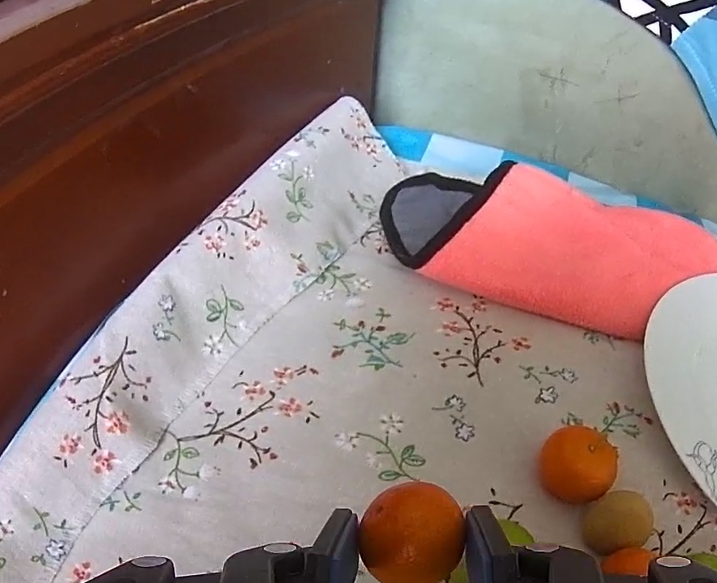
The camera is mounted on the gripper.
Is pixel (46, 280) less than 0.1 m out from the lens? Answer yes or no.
No
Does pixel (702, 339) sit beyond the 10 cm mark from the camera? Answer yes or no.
Yes
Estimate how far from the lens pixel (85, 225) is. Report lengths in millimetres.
249 mm from the camera.
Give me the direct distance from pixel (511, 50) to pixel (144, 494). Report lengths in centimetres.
I'd say 39.4 cm.
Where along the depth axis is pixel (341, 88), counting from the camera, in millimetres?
Roughly 430 mm from the viewpoint.
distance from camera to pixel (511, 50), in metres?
Its depth is about 0.431 m.
